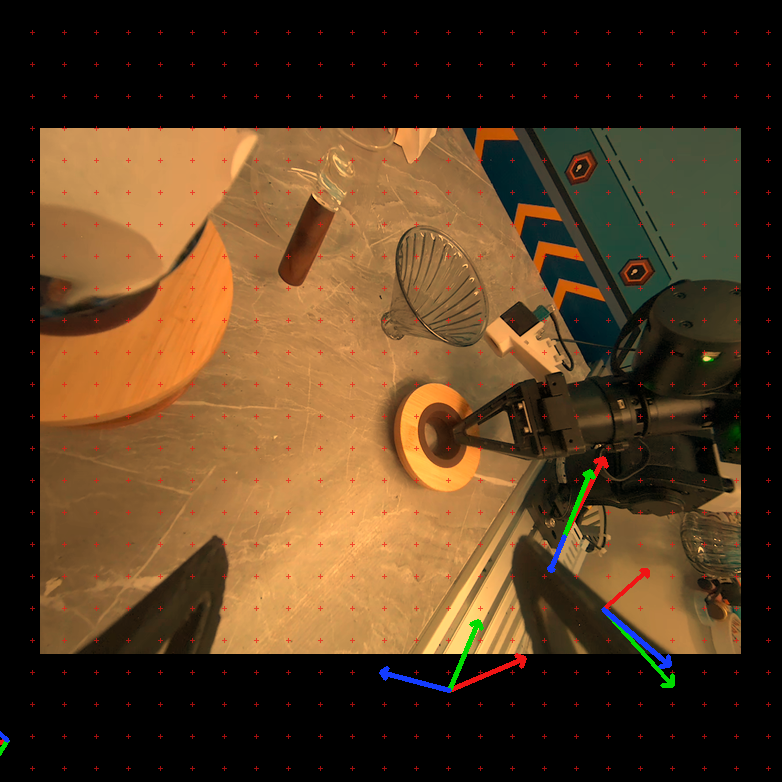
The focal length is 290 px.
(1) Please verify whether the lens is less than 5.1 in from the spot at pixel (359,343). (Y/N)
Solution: N
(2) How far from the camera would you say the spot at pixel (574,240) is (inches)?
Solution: ~22.9 in
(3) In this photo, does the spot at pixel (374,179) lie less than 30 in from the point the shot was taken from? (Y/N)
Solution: Y
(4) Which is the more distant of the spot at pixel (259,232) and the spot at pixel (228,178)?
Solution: the spot at pixel (259,232)
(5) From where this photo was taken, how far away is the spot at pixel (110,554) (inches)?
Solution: ~6.4 in
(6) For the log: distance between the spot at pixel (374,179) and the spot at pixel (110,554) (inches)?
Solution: ~16.9 in
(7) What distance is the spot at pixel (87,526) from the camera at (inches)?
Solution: ~6.3 in
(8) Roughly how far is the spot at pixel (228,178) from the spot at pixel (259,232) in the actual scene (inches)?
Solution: ~9.0 in
